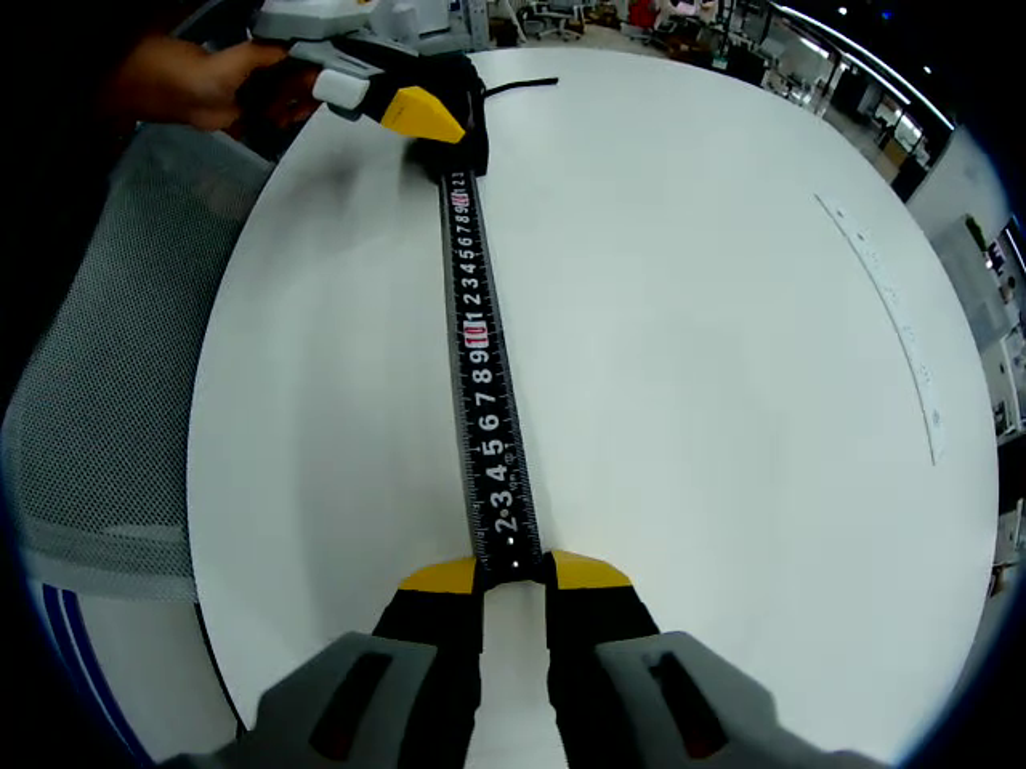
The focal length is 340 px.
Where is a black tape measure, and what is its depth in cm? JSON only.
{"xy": [500, 505], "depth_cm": 11.4}
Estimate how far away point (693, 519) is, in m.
0.126
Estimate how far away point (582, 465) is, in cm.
13.6
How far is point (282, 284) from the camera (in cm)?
17.8
